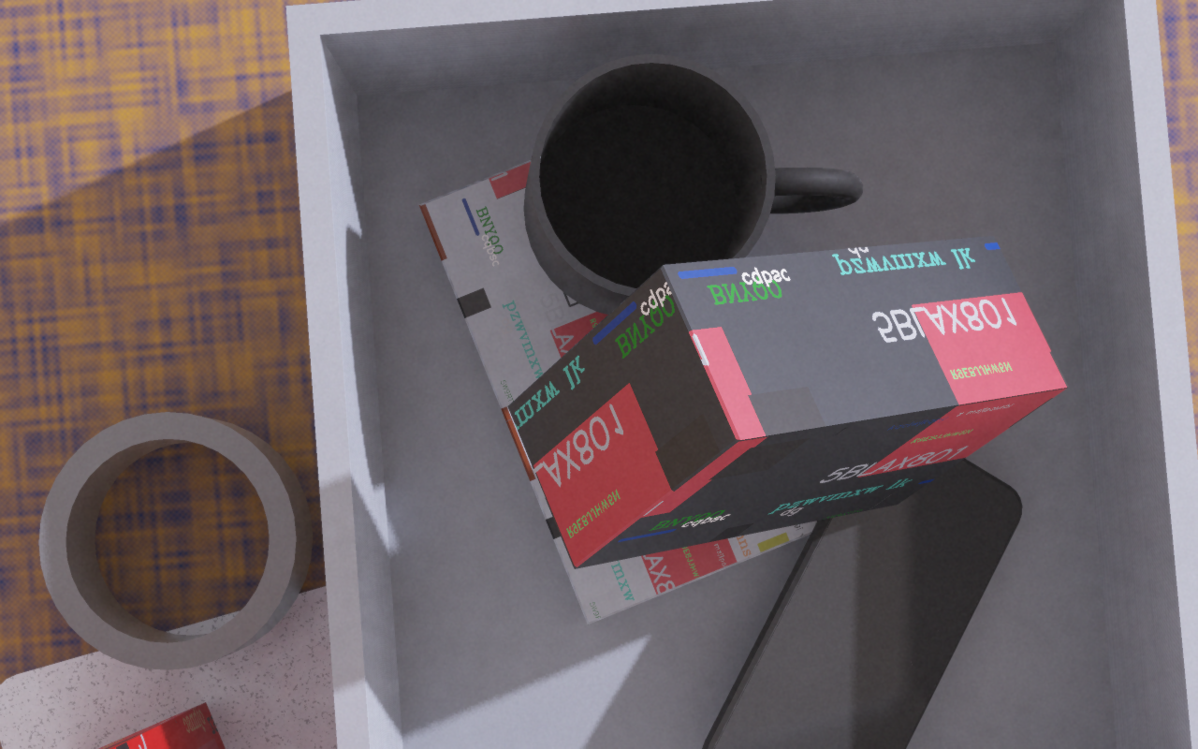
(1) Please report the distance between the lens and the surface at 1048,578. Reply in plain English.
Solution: Seen from the camera, the surface at 1048,578 lies at a depth of 88.2cm.
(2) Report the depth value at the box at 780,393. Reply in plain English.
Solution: From the lens, the box at 780,393 is about 68.7cm away.
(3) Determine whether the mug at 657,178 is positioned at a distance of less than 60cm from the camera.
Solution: no
